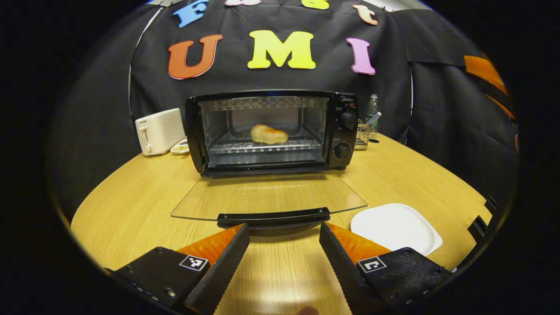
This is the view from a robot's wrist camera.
At what distance from the camera does the point at x=271, y=131 appear? 315 mm
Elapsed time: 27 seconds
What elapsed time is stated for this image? The stated elapsed time is 27 seconds.
I want to know how far point x=195, y=192 is from the camera. 268 mm
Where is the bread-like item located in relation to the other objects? The bread-like item is on the rack inside the open toaster oven.
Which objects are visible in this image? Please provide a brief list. Toaster oven, bread-like item, white plate, white toaster, clear bottle, colourful letters, gripper, table.
please estimate depth for point x=226, y=241 107 mm
Say the depth of the bottle at x=372, y=109. 501 mm
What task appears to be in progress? The gripper appears to be about to move food between an appliance and a plate.
